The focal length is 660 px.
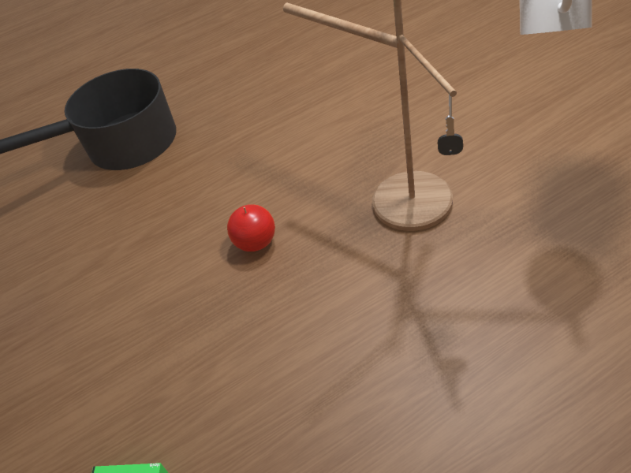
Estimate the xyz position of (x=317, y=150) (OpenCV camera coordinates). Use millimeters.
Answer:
(3, -142, 1093)

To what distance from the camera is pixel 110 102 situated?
122.1 centimetres

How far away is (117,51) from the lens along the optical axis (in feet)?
4.686

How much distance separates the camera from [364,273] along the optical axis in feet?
2.955

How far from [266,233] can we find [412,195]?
0.723 ft

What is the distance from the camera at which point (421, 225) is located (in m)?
0.928

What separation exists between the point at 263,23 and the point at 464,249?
765mm

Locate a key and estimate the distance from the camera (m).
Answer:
(449, 139), 0.700 m

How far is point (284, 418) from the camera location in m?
0.774

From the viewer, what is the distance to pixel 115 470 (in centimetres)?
73.2

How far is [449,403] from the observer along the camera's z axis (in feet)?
2.470

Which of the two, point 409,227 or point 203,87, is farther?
point 203,87

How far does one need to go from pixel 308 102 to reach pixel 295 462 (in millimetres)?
673

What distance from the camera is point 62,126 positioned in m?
1.098

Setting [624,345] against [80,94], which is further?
[80,94]

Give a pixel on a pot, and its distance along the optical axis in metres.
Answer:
(108, 109), 1.226 metres

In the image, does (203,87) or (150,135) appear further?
(203,87)

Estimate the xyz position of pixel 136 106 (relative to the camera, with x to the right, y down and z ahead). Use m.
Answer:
(-0.339, -0.247, 1.241)

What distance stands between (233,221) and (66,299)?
27.3 cm
